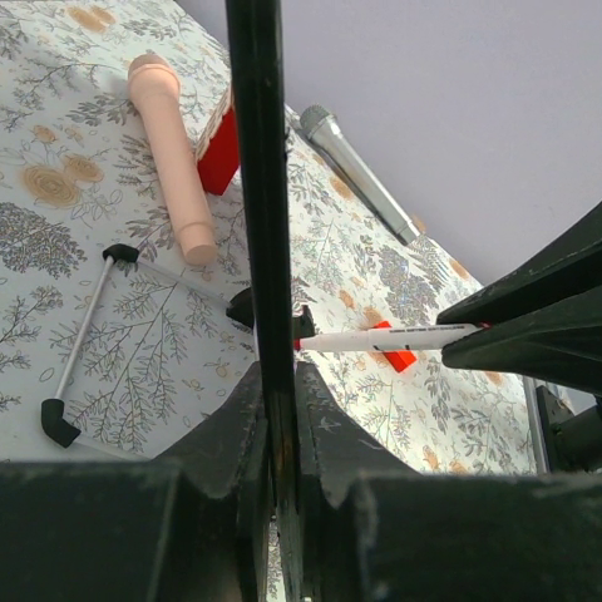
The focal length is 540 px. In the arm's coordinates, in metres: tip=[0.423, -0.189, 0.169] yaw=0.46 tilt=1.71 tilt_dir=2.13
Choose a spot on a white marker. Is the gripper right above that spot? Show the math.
White marker: at (419, 337)
Where the gripper would land: (75, 575)
Gap right in the image ≈ 0.070 m
Gap up in the image ≈ 0.059 m
Image right, in the arm's axes = (cos(yaw), sin(yaw)) = (cos(0.46), sin(0.46)) = (0.896, 0.444)
Image up, in the arm's axes = (-sin(yaw), cos(yaw)) = (-0.444, 0.896)
Move = gap right × image right + gap up × image up = 0.070 × (0.896, 0.444) + 0.059 × (-0.444, 0.896) = (0.037, 0.084) m
Target = tip + move = (0.423, -0.189) + (0.037, 0.084) = (0.460, -0.105) m
Distance to move = √(0.037² + 0.084²) = 0.092 m
Lined up (within 0.02 m)? 0.092 ≥ 0.02, so no
